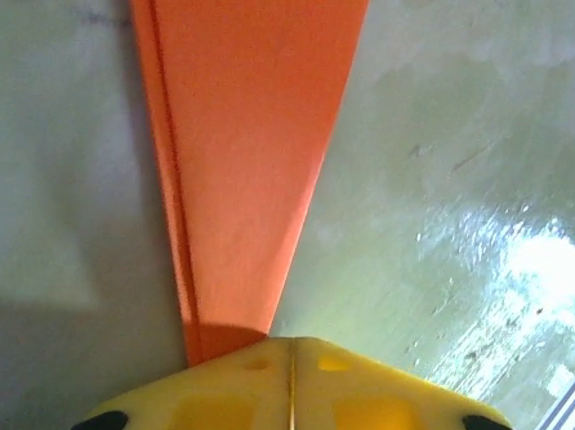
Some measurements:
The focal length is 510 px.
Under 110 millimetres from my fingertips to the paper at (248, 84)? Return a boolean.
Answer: true
